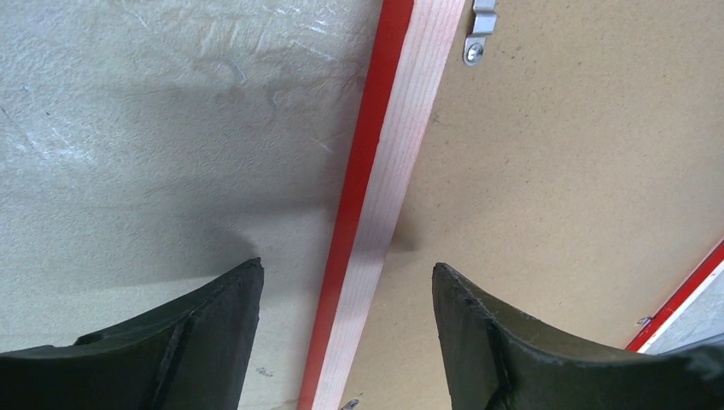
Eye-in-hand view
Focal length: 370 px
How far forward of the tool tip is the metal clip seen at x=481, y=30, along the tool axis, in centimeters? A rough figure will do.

about 4 centimeters

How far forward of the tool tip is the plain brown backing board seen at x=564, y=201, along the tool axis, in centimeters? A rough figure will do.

about 5 centimeters

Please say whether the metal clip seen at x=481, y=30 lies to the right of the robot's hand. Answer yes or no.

yes

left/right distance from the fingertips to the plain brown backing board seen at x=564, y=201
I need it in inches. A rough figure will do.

right 4 inches

